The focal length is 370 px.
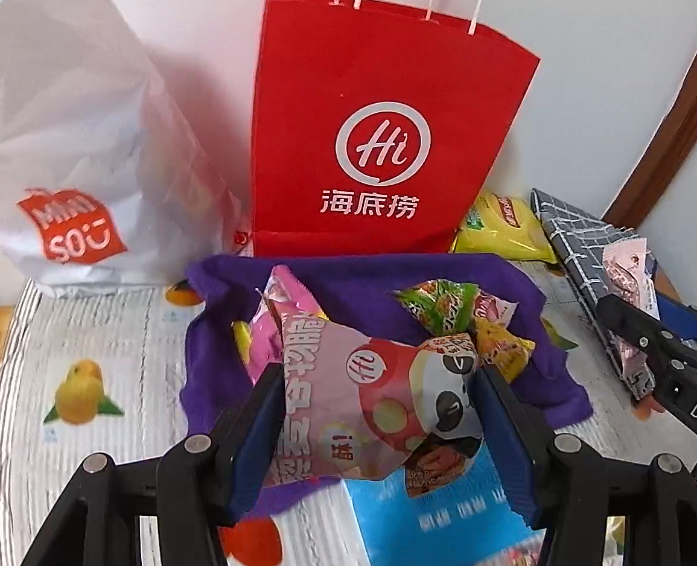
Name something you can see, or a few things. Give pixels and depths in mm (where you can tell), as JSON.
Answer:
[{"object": "white plastic shopping bag", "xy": [63, 147]}, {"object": "purple cloth", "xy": [545, 388], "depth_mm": 322}, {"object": "pink panda snack bag", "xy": [382, 400], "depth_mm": 98}, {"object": "red paper bag", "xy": [382, 129], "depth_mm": 292}, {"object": "blue box", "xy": [437, 527], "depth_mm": 194}]

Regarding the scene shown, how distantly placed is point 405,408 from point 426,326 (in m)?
0.267

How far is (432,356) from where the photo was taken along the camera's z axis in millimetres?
108

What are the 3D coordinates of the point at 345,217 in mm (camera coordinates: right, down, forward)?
(-3, -64, 362)

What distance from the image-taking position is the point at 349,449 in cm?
9.6

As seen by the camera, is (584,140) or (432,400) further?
(584,140)

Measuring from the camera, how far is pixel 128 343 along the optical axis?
30.3cm

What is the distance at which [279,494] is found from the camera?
0.730 ft

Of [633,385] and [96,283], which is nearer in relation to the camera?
[96,283]

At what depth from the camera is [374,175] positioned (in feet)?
1.072

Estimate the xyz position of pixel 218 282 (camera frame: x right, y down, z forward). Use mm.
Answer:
(-116, 0, 317)

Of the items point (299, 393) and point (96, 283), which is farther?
point (96, 283)

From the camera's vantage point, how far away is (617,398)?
1.123 feet

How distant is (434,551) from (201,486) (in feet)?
0.629

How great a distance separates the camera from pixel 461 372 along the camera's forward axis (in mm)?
106

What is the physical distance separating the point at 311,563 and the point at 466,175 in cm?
36.4

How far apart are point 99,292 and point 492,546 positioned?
0.413m

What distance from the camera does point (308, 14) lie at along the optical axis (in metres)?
0.206
